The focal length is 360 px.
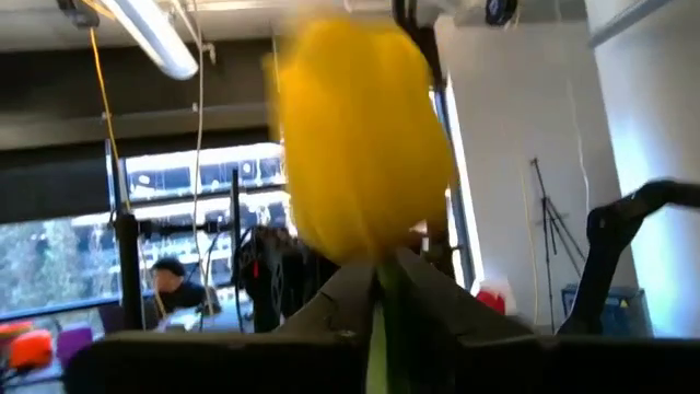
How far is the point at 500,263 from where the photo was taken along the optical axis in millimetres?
3316

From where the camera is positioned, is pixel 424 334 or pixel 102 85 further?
pixel 102 85

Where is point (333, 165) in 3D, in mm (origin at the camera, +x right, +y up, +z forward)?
(-6, 11, 108)

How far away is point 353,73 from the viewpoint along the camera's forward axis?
10.6 cm

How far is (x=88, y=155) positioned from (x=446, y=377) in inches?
144.87

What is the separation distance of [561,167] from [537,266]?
0.956 meters

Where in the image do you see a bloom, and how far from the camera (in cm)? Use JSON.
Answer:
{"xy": [361, 142], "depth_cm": 10.6}

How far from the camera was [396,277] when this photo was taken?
9.4 cm

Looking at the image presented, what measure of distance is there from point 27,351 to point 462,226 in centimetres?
324.8

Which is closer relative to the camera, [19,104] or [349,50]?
[349,50]

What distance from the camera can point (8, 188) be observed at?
2779 millimetres

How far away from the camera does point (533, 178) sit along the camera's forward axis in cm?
335.3

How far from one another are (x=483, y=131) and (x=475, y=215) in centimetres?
80.0

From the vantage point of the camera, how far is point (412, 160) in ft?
0.353

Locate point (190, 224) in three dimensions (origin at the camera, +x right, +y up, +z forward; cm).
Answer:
(-58.2, -8.7, 126.4)

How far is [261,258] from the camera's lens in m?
0.505

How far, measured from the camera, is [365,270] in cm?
8.6

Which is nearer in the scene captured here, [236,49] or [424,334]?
[424,334]
